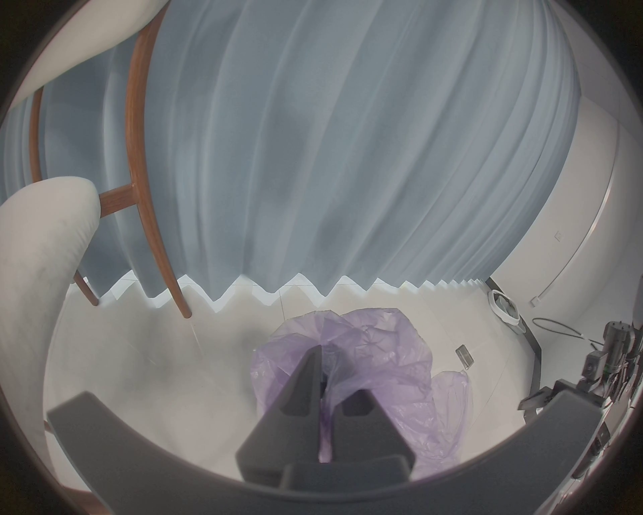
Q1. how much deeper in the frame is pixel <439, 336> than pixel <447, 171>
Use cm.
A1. roughly 29.2 cm

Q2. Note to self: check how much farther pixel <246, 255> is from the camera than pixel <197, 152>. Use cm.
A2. roughly 27.0 cm

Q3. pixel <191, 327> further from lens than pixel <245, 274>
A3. no

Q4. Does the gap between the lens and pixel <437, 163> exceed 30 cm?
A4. yes

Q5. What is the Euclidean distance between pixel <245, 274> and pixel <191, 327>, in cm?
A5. roughly 23.2 cm

